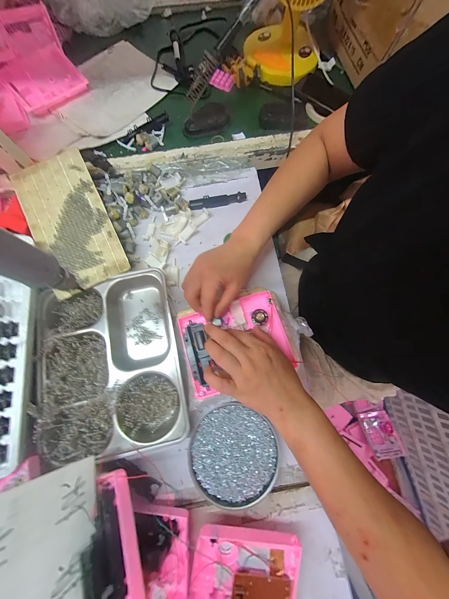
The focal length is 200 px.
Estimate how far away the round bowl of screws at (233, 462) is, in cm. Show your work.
Opposite edges: (233, 401), (233, 510)
Physical size ≈ 16.6 cm
Size in the image = 510 − 401 = 109 px
Depth = focal length × physical size / size in the image = 200 × 16.6 / 109 = 30.5 cm
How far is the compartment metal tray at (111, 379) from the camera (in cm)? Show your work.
Opposite edges: (122, 274), (121, 454)
Physical size ≈ 29.9 cm
Size in the image = √((122 − 121)² + (454 − 274)²) = 180 px
Depth = focal length × physical size / size in the image = 200 × 29.9 / 180 = 33.2 cm
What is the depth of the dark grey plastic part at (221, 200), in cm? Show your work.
Opposite edges: (188, 205), (247, 196)
Physical size ≈ 12.4 cm
Size in the image = √((247 − 188)² + (205 − 196)²) = 60 px
Depth = focal length × physical size / size in the image = 200 × 12.4 / 60 = 41.3 cm
